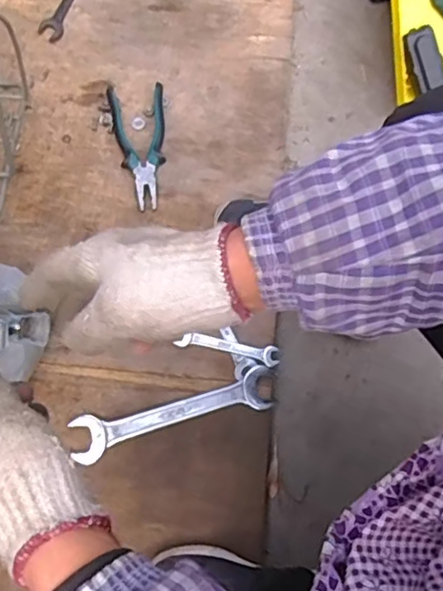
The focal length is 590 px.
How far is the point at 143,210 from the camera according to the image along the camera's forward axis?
849 mm

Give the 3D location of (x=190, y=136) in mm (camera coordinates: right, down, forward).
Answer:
(-46, -237, 887)

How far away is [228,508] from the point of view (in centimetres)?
75.5

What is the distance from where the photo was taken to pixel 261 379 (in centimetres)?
79.2

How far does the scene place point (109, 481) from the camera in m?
0.748

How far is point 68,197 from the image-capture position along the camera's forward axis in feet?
2.796

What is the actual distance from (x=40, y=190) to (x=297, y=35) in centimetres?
46.9

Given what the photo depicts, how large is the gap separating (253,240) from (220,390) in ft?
1.575

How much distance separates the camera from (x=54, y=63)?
2.955ft

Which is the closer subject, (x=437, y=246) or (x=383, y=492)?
(x=437, y=246)

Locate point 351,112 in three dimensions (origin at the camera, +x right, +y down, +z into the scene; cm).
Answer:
(20.2, -28.4, 93.5)

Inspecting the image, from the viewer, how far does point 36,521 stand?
29.9 cm

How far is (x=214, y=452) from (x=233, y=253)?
494 millimetres

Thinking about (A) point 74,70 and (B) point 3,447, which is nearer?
(B) point 3,447

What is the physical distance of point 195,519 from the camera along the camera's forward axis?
29.40 inches

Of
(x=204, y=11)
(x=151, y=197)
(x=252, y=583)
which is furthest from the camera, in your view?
(x=204, y=11)

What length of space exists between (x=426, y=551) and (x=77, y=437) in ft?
1.605

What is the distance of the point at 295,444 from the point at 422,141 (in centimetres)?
55.9

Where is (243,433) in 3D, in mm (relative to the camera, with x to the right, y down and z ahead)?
(30, 184, 781)

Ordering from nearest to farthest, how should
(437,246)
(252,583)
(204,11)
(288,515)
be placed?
(437,246), (252,583), (288,515), (204,11)

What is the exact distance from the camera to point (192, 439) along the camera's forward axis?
2.531 feet

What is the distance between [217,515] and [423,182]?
1.895 feet

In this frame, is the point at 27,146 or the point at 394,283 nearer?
the point at 394,283
